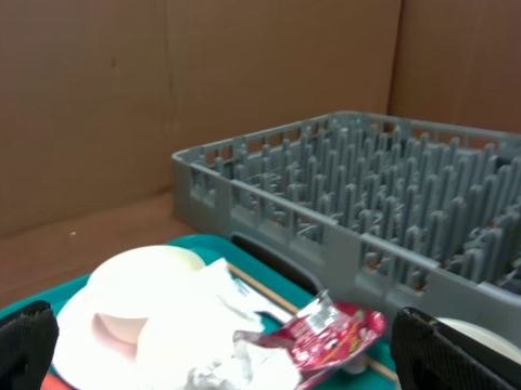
Q1. If someone said the camera shows the red shiny snack wrapper on the gripper's right, would you disagree or agree?
A1. Agree

Q2. Suppose the picture is rotated 360 degrees. Which side of the gripper would the red shiny snack wrapper then be on, right or left?
A2. Right

